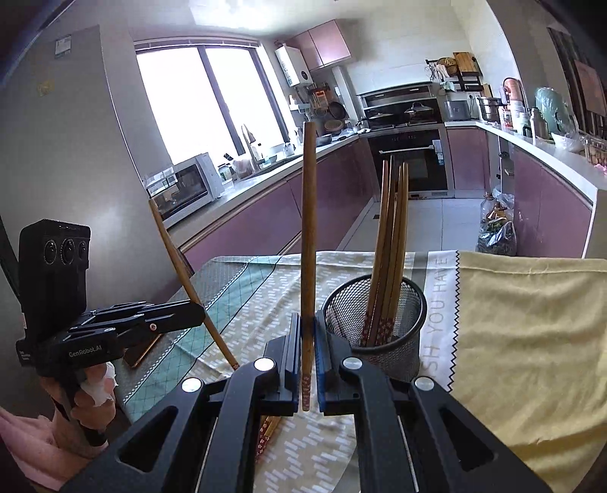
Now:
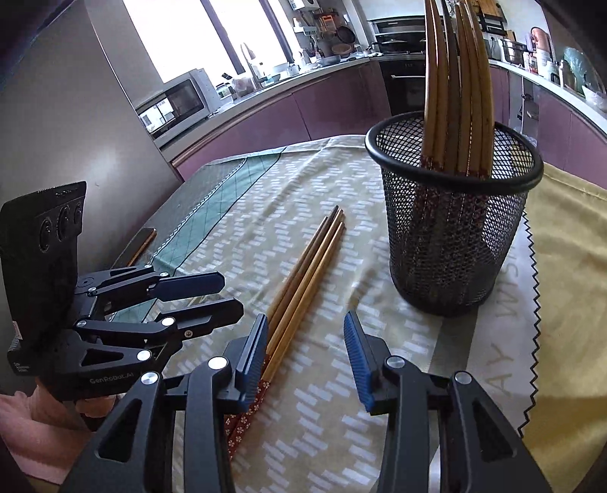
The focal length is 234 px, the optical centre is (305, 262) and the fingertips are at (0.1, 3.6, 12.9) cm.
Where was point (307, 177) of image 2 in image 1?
[295, 292]
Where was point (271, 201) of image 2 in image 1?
[268, 313]
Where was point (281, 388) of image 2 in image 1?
[276, 440]
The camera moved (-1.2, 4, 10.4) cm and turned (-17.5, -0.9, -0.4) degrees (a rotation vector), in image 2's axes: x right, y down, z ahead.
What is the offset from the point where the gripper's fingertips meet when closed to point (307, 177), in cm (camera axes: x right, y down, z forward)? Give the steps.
Same point in image 1: (295, 292)
Lens distortion: too large to triangulate
Depth by eye ≈ 28.4 cm
Right of the camera ≈ 0.3 cm
Down from the camera ≈ -10.9 cm
From the fingertips = (right, down, depth) - fingertips = (0.3, -10.9, 28.4) - (0.1, 3.6, 12.9) = (0.2, -14.5, 15.5) cm
Would closing now pinch that exact spot? no
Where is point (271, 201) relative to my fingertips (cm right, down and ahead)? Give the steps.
Same point in image 1: (268, 313)
Lens distortion: too large to triangulate
Depth by eye ≈ 27.0 cm
Right of the camera ≈ -4.0 cm
Down from the camera ≈ -7.2 cm
From the fingertips = (right, down, depth) - fingertips = (-4.0, -7.2, 27.0) - (0.1, 3.6, 12.9) = (-4.1, -10.8, 14.1) cm
Would closing now pinch that exact spot? no
